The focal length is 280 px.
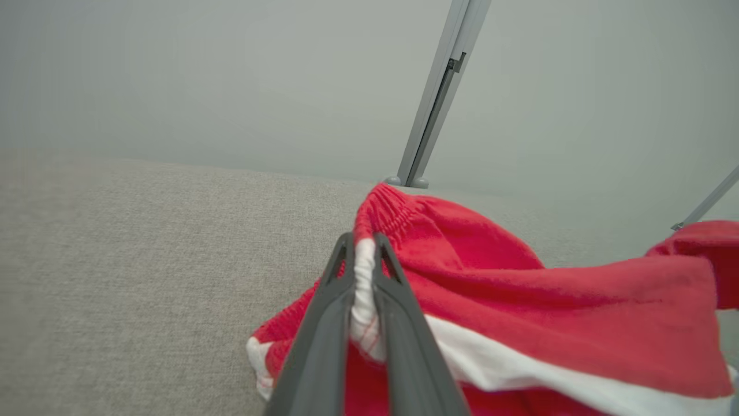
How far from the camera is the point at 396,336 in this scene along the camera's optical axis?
0.066 metres

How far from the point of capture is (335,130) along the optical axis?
554 millimetres

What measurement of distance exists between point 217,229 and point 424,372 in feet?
0.640

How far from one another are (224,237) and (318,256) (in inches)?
2.69

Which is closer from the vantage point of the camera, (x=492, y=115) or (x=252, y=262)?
(x=252, y=262)

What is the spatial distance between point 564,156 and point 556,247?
521 millimetres

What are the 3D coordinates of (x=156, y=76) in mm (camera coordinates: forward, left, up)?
(439, 342, 229)

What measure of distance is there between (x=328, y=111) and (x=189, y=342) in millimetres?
473

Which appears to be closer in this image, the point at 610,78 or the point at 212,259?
the point at 212,259

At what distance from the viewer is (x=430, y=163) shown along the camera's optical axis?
65.6cm

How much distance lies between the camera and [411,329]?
0.068 m

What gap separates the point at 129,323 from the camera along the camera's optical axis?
0.453 ft

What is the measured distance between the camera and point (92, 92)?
1.412 ft

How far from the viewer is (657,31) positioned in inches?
20.85

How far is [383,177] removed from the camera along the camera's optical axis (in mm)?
637

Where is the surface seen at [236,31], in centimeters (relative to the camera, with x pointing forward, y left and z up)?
(42.8, 20.7, 29.1)

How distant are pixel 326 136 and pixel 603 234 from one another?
468 millimetres

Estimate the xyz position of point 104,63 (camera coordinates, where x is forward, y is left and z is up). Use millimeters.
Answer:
(413, 409, 241)

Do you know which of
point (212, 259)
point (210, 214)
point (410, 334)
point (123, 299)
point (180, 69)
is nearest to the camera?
point (410, 334)

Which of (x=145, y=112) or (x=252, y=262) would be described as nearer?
(x=252, y=262)

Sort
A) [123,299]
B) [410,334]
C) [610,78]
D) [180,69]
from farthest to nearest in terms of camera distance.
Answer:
[610,78]
[180,69]
[123,299]
[410,334]

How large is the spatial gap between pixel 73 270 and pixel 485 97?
0.652 metres

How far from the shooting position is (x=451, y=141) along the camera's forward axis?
63.1cm
